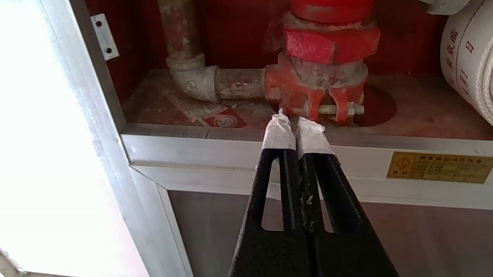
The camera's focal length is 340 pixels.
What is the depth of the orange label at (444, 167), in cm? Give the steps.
True size: about 9.2 cm
Opposite edges: (389, 164), (491, 170)
Apparent size = sqrt((491 - 389)^2 + (170 - 164)^2) = 102 px
Distance = focal length * true size / apparent size = 340 * 9.2 / 102 = 30.7 cm
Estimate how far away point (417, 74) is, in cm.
40.9
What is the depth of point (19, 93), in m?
0.600
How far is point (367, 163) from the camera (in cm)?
32.2
